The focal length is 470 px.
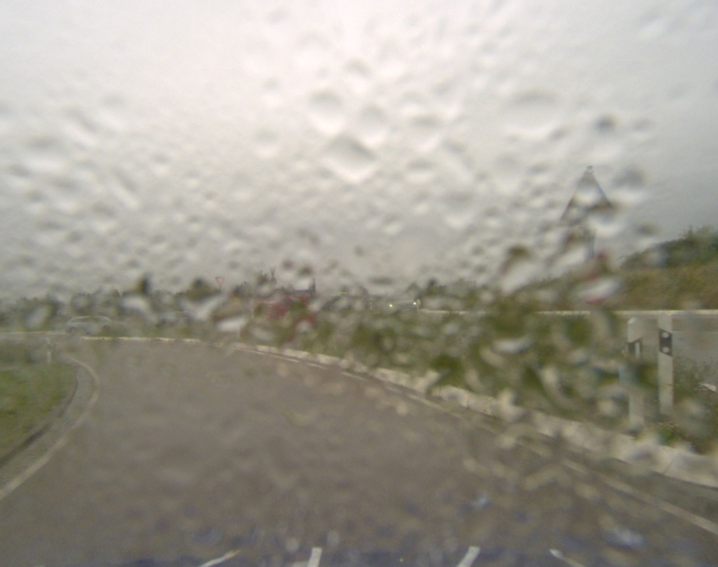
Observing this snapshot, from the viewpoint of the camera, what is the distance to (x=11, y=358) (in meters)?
17.6

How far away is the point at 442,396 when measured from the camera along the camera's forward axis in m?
7.37

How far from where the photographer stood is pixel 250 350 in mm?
16993

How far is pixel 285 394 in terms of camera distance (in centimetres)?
882

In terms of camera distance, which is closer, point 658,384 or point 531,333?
point 658,384

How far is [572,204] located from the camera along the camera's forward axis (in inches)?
247

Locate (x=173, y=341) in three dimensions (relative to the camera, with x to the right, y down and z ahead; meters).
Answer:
(-9.93, 3.11, 23.78)

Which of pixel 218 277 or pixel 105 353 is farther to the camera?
pixel 218 277

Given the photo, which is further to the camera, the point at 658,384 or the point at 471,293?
the point at 471,293

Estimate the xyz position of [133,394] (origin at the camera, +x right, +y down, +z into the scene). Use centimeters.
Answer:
(-506, 248, 983)

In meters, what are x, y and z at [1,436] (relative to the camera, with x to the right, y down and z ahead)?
(-5.55, 2.37, 6.60)

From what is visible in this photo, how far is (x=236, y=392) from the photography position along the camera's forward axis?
373 inches

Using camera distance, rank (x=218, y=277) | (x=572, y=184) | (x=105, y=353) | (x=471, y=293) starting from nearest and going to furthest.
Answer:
1. (x=572, y=184)
2. (x=105, y=353)
3. (x=218, y=277)
4. (x=471, y=293)

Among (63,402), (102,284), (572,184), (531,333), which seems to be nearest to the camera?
(572,184)

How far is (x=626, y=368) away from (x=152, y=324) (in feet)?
102

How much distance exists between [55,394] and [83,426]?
4.00 m

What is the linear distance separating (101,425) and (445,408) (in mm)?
5553

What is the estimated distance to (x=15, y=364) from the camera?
56.0ft

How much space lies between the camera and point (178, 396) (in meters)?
9.35

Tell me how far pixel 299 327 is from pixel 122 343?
1117 cm

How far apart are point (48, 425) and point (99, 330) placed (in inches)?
1054

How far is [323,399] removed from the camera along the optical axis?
822cm

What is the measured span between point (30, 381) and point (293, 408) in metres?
9.63
